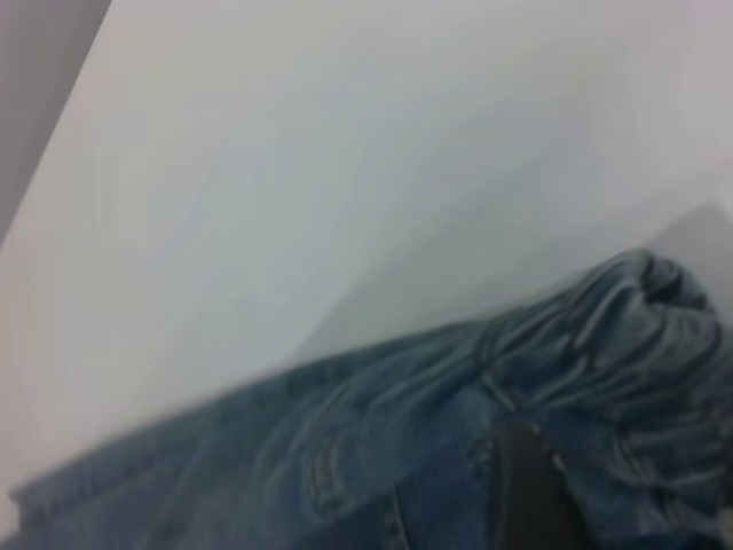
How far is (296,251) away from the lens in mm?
295

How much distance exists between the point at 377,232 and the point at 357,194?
0.66 inches

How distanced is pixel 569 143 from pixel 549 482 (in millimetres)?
142

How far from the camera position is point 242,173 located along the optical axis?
309 millimetres

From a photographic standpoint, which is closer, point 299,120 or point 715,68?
point 715,68

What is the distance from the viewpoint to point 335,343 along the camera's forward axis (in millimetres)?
290

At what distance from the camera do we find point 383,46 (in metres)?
0.252

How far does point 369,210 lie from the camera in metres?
0.266

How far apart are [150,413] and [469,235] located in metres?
0.215

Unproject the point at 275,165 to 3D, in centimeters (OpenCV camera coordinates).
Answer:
(-3.6, -4.9, 29.5)

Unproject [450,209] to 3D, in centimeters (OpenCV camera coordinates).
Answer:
(3.2, -2.5, 24.6)

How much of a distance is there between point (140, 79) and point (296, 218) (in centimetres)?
11.9

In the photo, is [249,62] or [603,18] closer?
[603,18]

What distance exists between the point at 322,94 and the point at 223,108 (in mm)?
60

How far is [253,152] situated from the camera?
302 mm

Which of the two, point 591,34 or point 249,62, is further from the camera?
point 249,62

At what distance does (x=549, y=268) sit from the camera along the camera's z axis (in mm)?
230

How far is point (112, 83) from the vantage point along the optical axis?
35.7cm

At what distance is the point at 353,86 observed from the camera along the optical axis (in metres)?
0.262

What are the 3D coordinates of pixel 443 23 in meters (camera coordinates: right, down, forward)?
(0.028, -0.087, 0.237)

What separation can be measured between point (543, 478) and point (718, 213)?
0.424 feet
